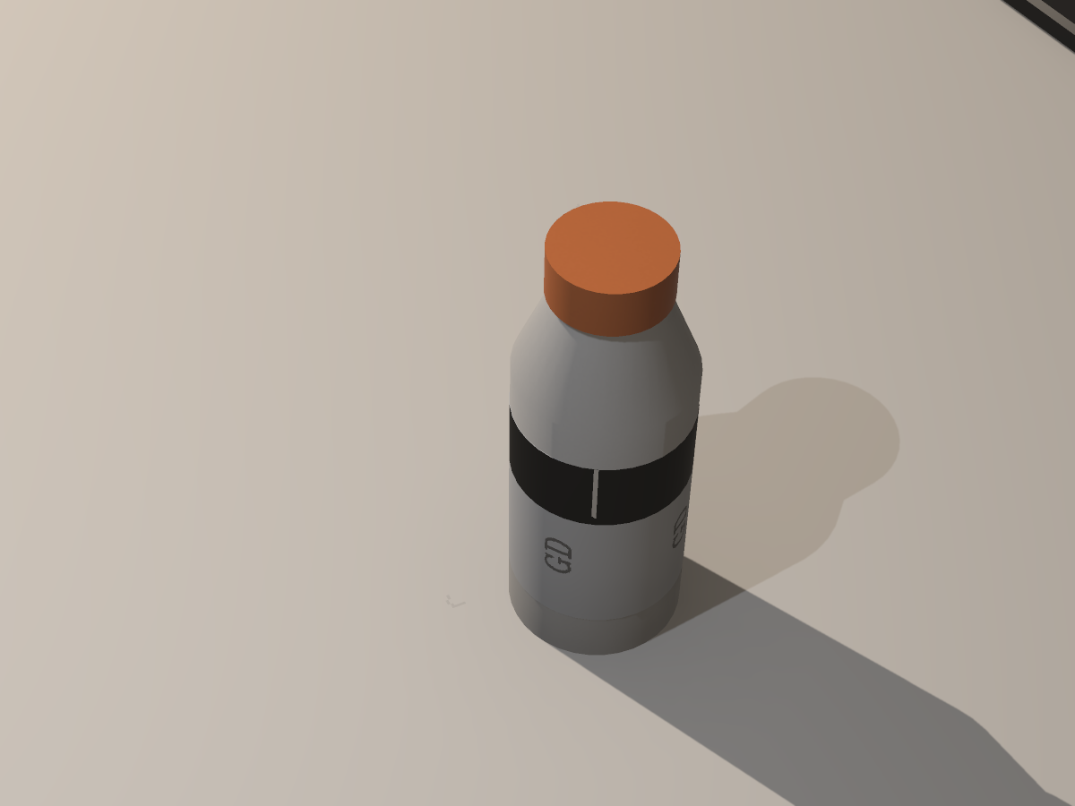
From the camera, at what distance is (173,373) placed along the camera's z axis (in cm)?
59.5

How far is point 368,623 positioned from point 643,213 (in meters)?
0.140

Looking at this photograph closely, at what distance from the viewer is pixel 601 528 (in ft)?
1.615

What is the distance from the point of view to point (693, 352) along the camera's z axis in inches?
18.80

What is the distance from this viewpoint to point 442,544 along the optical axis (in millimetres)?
554

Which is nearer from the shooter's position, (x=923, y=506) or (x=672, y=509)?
(x=672, y=509)

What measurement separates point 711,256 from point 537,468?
166 millimetres

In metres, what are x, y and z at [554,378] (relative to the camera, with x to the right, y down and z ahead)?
(0.004, -0.006, 0.467)

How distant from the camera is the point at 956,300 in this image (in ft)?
2.035

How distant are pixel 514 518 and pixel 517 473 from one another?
1.9cm

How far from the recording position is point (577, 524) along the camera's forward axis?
0.492 m

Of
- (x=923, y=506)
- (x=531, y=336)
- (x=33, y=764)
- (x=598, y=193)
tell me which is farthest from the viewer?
(x=598, y=193)

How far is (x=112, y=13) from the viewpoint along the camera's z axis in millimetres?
710

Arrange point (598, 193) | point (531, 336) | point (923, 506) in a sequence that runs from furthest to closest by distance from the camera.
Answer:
point (598, 193), point (923, 506), point (531, 336)

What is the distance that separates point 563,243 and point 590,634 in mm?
115

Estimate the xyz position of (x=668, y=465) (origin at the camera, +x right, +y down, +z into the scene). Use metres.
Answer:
(0.031, 0.015, 0.484)

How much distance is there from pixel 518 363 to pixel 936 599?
0.464ft

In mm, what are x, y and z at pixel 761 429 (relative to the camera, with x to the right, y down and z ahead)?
(63, 7, 584)

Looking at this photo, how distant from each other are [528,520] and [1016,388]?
17.1cm

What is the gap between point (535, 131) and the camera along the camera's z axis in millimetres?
671

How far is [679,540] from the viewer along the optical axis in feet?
1.689
